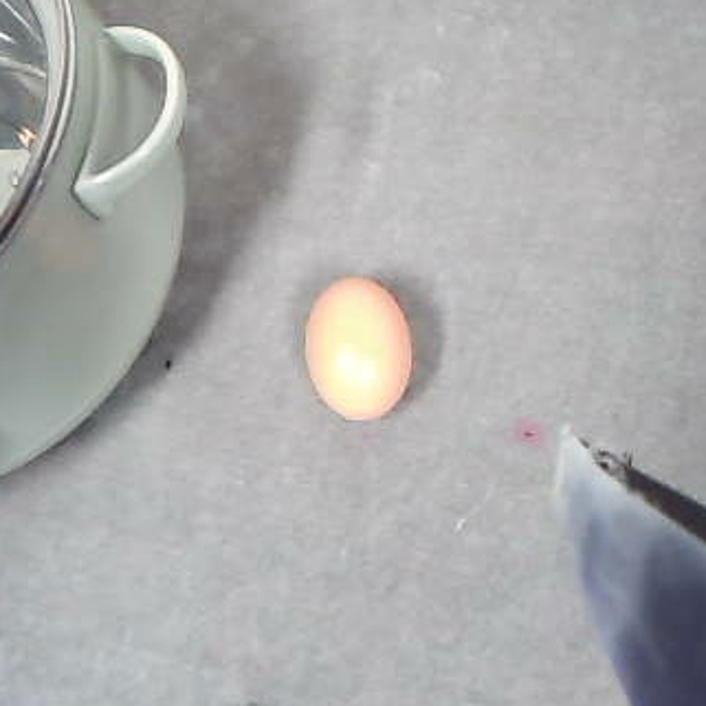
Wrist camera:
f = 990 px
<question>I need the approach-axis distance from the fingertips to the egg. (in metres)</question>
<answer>roughly 0.239 meters</answer>
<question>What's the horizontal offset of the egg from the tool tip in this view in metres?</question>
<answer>right: 0.047 meters</answer>
